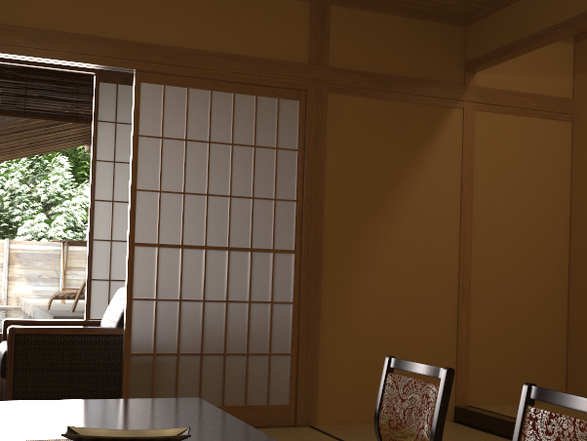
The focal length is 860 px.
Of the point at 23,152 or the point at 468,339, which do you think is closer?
the point at 468,339

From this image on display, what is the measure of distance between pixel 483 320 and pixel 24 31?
3.15m

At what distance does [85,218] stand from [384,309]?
13604 millimetres

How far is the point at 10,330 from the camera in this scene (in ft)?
15.5

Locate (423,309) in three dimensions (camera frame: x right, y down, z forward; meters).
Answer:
(0.79, 0.54, 5.24)

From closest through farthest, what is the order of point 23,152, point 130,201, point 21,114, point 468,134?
point 130,201, point 468,134, point 21,114, point 23,152

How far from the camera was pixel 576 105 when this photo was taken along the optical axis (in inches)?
223

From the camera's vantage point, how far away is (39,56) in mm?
4523

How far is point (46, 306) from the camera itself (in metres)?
8.94

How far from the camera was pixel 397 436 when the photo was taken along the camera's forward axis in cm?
326

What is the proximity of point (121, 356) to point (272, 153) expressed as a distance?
430cm

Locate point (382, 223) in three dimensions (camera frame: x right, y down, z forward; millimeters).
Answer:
(535, 21, 5175)

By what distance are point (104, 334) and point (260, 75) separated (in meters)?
1.71

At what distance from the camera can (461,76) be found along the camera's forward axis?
5.42 meters

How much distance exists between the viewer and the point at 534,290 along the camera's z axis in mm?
5534

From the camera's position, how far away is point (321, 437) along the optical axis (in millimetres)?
4568

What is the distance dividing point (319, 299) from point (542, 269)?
1575 millimetres

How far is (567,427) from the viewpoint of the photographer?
2382 mm

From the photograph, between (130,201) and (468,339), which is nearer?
(130,201)

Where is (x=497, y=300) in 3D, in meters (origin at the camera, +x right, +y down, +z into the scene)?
(1.29, 0.51, 5.43)

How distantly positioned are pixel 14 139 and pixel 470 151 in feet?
18.6

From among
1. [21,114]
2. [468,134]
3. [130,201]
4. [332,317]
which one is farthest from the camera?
[21,114]

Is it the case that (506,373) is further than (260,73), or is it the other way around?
(506,373)
